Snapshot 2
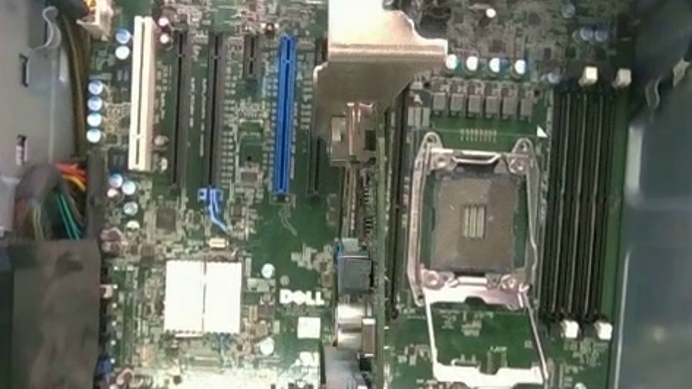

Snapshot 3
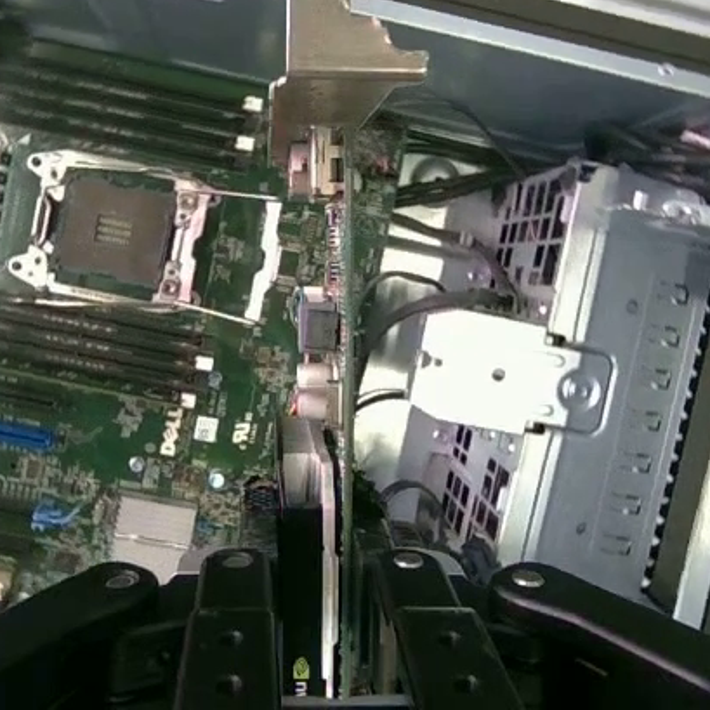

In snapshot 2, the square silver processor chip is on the right.
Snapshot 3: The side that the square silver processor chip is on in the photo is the left.
